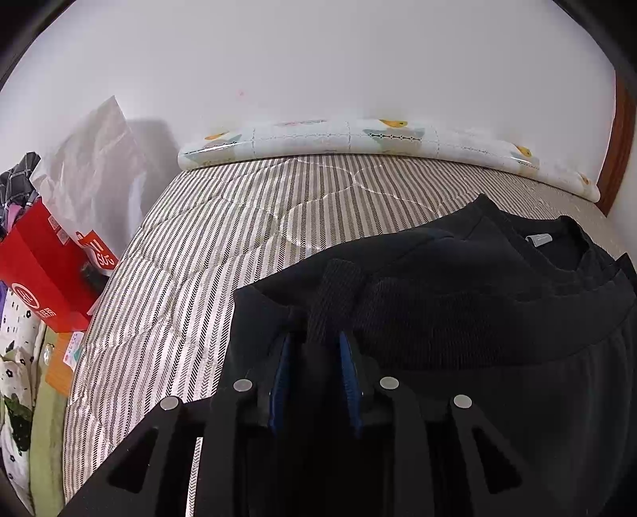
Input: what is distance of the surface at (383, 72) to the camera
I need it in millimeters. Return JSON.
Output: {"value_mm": 232}
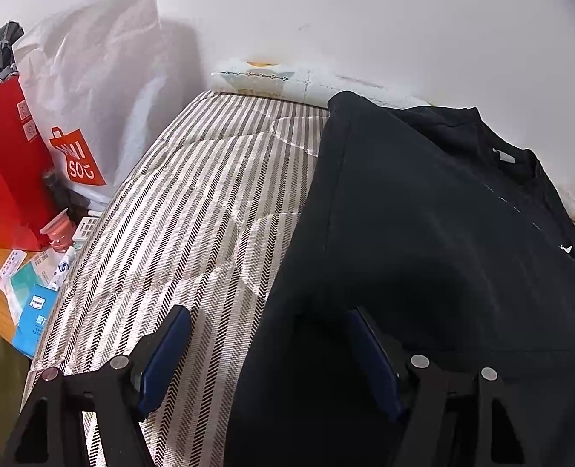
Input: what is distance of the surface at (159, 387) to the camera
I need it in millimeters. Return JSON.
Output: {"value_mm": 69}
